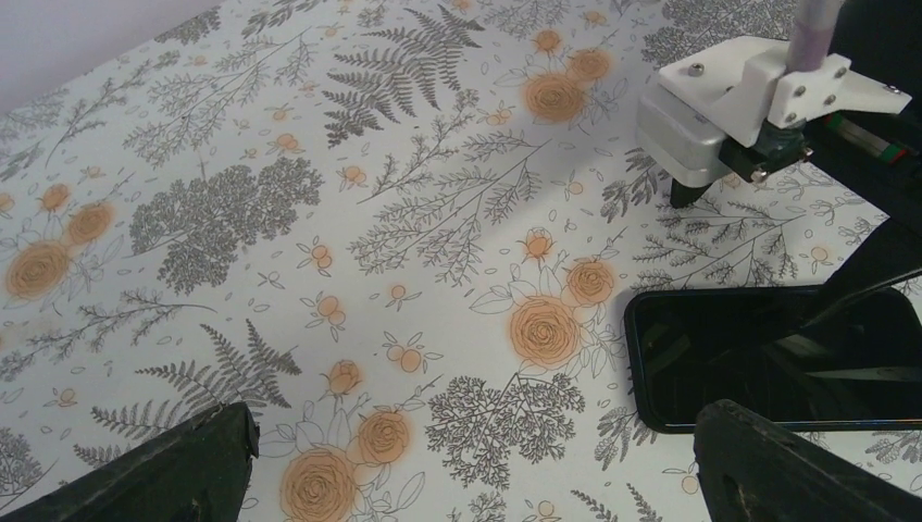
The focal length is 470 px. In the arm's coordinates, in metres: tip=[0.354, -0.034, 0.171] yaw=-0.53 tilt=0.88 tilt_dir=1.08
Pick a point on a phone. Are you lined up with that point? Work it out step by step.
Phone: pixel (827, 380)
Going straight down, the gripper lands at: (489, 461)
Error right in the picture: about 0.179 m
Error up in the picture: about 0.038 m
Picture right, in the arm's axes = (cos(yaw), sin(yaw)) = (cos(-0.53), sin(-0.53)) = (0.863, -0.506)
Picture up, in the arm's axes = (-sin(yaw), cos(yaw)) = (0.506, 0.863)
Move = error right * picture right + error up * picture up = 0.179 * (0.863, -0.506) + 0.038 * (0.506, 0.863) = (0.174, -0.058) m
New position = tip + move = (0.354, -0.034) + (0.174, -0.058) = (0.528, -0.092) m
Distance to move = sqrt(0.174^2 + (-0.058)^2) = 0.183 m
Lined up (within 0.02 m)? 0.183 >= 0.02, so no
